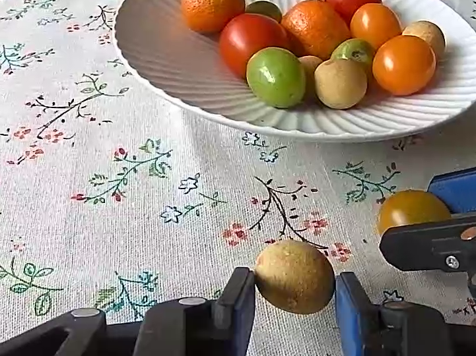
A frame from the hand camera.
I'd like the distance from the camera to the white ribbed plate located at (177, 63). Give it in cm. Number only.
24.3
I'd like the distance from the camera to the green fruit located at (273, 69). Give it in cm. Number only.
22.7
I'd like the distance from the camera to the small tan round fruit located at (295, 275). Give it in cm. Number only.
15.0
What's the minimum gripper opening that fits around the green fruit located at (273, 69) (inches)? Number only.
1.1
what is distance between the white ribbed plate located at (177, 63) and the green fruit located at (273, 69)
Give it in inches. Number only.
2.1
